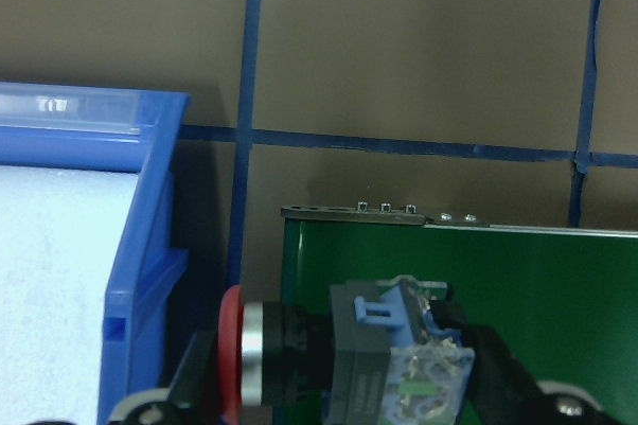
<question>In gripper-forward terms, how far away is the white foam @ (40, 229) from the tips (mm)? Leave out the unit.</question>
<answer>148</answer>
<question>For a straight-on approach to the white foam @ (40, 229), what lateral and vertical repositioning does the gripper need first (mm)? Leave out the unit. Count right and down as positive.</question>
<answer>[-178, -5]</answer>
